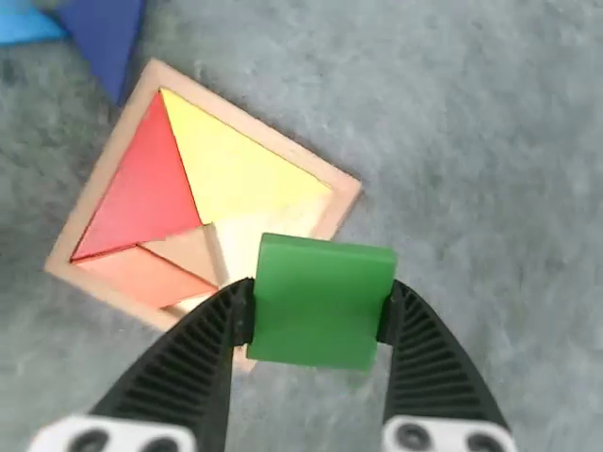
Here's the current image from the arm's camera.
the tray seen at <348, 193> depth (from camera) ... 22.9 centimeters
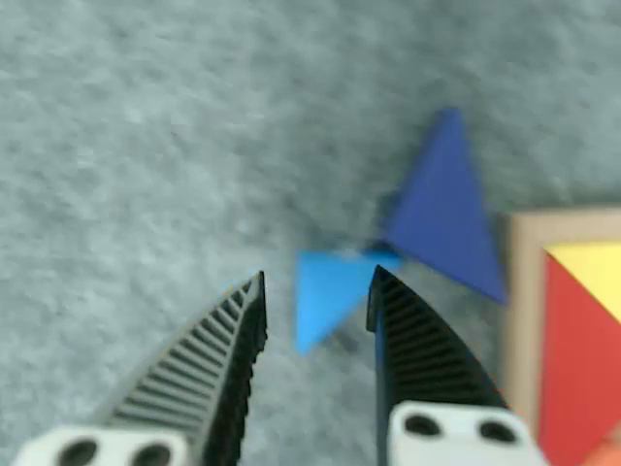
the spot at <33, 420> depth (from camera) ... 16.1 centimeters
